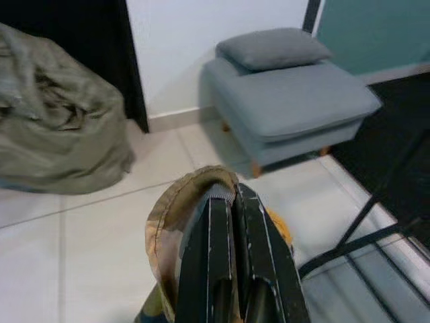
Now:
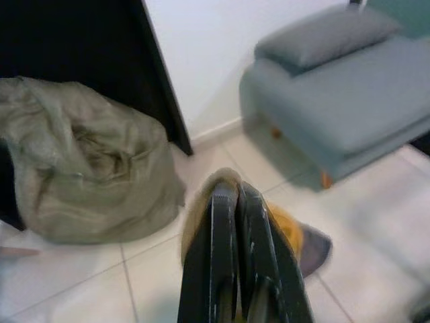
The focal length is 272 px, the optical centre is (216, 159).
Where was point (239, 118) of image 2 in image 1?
[196, 108]
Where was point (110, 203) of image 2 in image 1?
[58, 151]
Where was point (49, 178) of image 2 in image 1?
[4, 118]
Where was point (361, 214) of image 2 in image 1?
[277, 201]
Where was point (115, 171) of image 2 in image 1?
[68, 123]
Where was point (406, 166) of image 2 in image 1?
[324, 171]
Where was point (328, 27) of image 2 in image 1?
[275, 41]
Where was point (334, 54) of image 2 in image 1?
[276, 63]
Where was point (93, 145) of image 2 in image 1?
[52, 96]
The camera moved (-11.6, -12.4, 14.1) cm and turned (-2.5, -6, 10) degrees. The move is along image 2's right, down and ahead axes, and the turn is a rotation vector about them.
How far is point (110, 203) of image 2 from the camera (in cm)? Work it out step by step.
In image 1: (58, 151)
Lens distortion: small
Without the rotation = (58, 151) rotated by (2.5, 6, -10) degrees = (94, 164)
Shift in y = 164 - 203 = -39 px
Pixels from centre = 164 - 159 = 5 px
Depth = (focal length × move down - pixels from centre × move ahead) / shift = (272 × (-12.4) - 5 × 14.1) / (-39) = (-3372.8 - 70.5) / (-39) = -3443.3 / (-39) = 88.3 cm
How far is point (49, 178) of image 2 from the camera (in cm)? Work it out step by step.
In image 1: (4, 118)
Lens distortion: small
Without the rotation = (4, 118) rotated by (2.5, 6, -10) degrees = (41, 142)
Shift in y = 142 - 178 = -36 px
Pixels from centre = 142 - 159 = -17 px
Depth = (focal length × move down - pixels from centre × move ahead) / shift = (272 × (-12.4) - (-17) × 14.1) / (-36) = (-3372.8 - (-239.7)) / (-36) = -3133.1 / (-36) = 87.0 cm
